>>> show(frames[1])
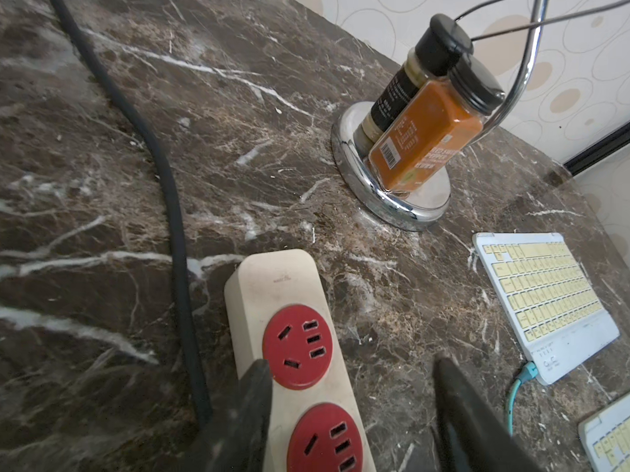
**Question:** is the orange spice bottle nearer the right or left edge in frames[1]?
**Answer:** right

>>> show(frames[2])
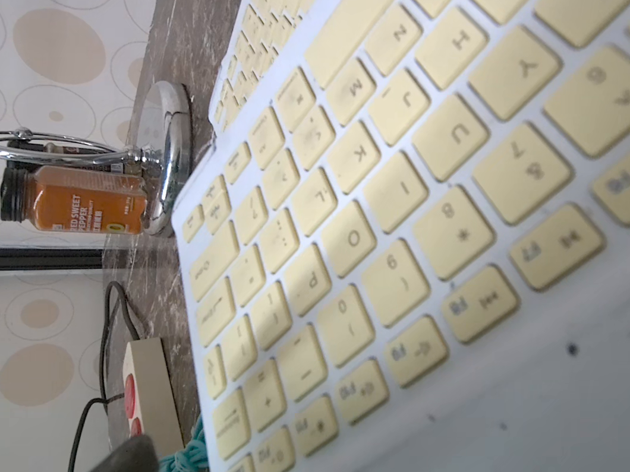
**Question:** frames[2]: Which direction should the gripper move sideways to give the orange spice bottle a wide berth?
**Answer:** right

